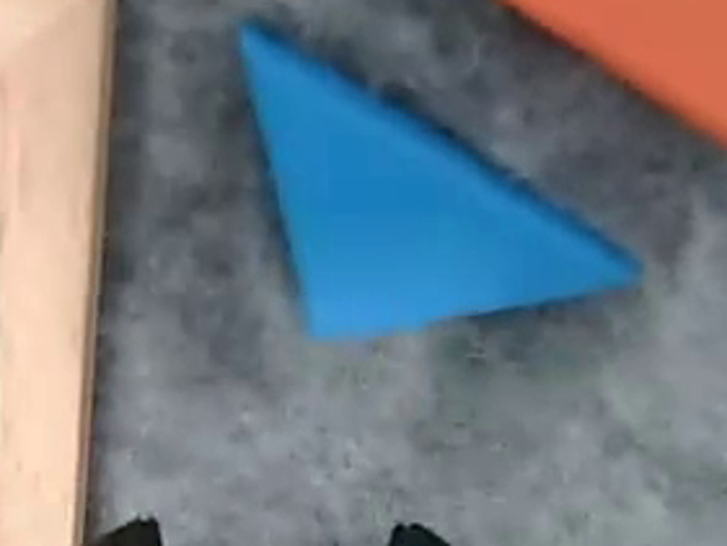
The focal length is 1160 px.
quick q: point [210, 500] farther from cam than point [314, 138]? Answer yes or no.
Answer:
Yes
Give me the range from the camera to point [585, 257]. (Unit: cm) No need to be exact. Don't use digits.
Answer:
Twelve centimetres
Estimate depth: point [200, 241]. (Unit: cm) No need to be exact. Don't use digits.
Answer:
Thirteen centimetres
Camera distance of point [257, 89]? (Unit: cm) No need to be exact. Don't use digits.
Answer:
Eleven centimetres
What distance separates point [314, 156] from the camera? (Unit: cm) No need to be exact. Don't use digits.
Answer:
Twelve centimetres
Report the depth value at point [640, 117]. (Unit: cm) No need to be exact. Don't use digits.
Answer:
Twelve centimetres
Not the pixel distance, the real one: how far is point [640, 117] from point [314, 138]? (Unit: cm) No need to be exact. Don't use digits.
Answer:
Three centimetres
